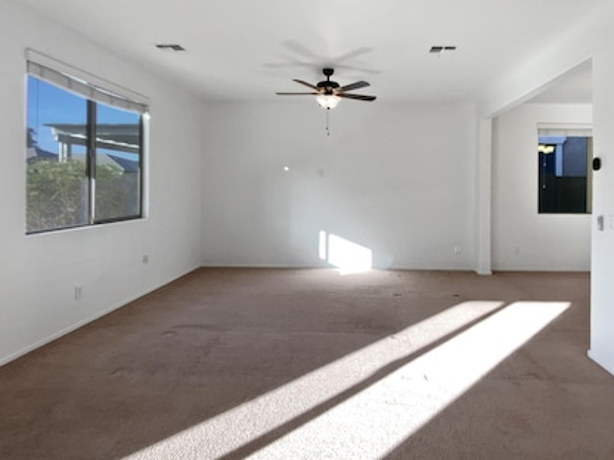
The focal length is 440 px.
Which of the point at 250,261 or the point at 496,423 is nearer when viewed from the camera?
the point at 496,423

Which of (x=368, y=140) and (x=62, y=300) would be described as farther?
(x=368, y=140)

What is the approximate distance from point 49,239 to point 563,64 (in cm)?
460

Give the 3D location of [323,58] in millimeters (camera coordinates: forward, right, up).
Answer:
(4430, 184, 1789)

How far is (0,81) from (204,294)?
3052mm

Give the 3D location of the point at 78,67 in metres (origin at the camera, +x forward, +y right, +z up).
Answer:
(4.04, -2.01, 1.47)

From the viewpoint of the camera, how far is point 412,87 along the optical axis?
5657mm

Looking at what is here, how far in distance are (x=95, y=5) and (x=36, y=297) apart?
2279 mm

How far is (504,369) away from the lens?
3117 millimetres

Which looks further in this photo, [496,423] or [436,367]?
[436,367]

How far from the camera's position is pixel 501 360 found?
3276 millimetres

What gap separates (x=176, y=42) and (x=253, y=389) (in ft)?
10.2

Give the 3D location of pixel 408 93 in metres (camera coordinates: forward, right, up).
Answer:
(6.02, 1.45, 1.95)

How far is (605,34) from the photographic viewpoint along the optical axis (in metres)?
2.90

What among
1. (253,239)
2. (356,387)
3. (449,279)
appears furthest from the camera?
(253,239)

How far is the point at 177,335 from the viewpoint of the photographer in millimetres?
4051

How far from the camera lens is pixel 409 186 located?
6.89 metres

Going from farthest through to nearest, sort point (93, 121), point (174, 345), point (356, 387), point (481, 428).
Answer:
1. point (93, 121)
2. point (174, 345)
3. point (356, 387)
4. point (481, 428)

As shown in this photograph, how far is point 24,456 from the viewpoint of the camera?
2.34 m

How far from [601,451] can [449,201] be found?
5.03 metres

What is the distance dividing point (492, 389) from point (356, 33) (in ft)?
9.68

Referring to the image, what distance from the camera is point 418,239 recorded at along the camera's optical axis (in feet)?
22.8

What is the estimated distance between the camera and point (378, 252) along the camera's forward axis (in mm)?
7039
